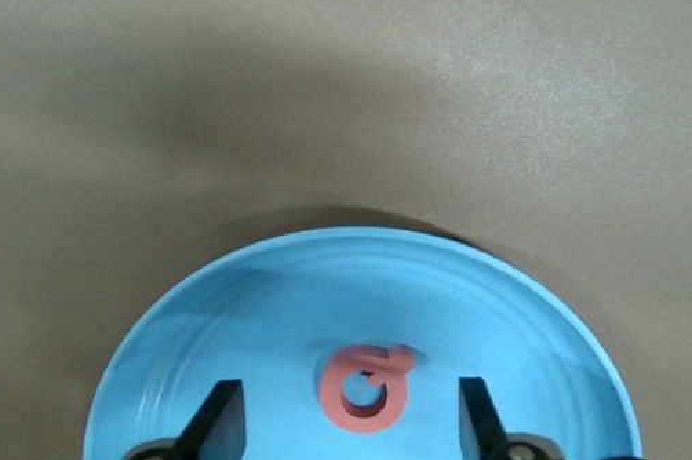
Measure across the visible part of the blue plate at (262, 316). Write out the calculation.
Actual span ~ 17.4 cm
Edges: (104, 378), (622, 381)
Apparent span = sqrt((622 - 104)**2 + (381 - 378)**2) = 518 px
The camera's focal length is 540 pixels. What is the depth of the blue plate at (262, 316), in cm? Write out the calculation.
Depth = focal length * actual span / apparent span = 540 * 17.4 / 518 = 18.1 cm
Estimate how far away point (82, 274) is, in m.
0.20
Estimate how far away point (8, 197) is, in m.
0.19
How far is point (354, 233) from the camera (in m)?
0.17
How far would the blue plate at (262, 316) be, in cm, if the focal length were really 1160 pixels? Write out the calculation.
Depth = focal length * actual span / apparent span = 1160 * 17.4 / 518 = 39.0 cm
